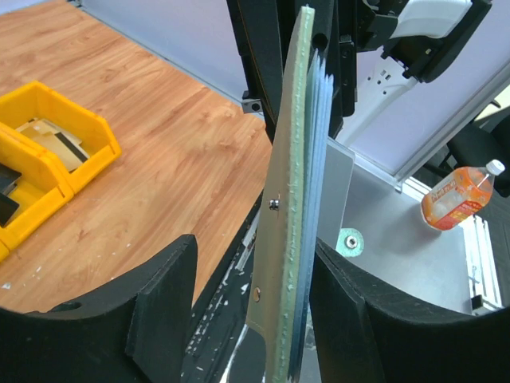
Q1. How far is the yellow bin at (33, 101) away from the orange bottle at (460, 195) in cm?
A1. 88.8

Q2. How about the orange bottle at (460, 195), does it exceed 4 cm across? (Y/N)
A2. Y.

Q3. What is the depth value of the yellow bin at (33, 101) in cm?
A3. 59.0

